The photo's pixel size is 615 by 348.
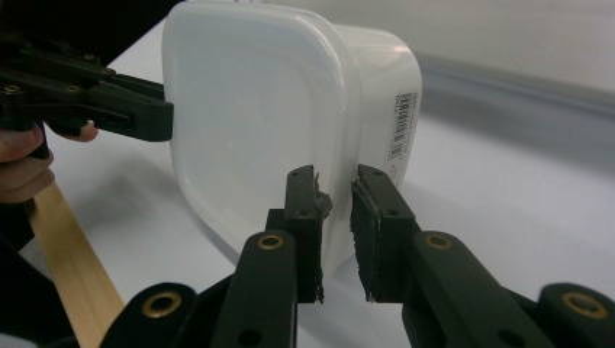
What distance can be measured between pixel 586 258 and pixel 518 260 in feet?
0.087

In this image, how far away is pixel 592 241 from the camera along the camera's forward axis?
144 millimetres

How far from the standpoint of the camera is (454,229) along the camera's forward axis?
0.167m

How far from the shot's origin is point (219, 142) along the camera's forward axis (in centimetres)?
17.2

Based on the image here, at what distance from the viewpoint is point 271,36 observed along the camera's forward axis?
0.345ft

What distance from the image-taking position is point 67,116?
15.4cm

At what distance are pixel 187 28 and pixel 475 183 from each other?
0.173 metres

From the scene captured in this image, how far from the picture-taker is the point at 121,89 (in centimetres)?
16.3

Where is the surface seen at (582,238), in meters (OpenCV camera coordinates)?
(0.129, 0.030, 0.146)

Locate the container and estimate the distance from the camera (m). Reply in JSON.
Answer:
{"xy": [269, 115], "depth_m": 0.130}

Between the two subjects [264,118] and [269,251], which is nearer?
[269,251]

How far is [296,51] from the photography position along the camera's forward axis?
98 millimetres

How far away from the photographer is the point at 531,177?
168 mm

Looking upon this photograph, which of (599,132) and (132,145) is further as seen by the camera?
(132,145)

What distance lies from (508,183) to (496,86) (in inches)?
2.82

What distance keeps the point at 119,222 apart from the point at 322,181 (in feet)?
0.727

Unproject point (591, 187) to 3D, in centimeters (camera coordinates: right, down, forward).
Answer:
(14.2, 0.7, 15.6)

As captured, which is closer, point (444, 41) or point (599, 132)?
point (599, 132)
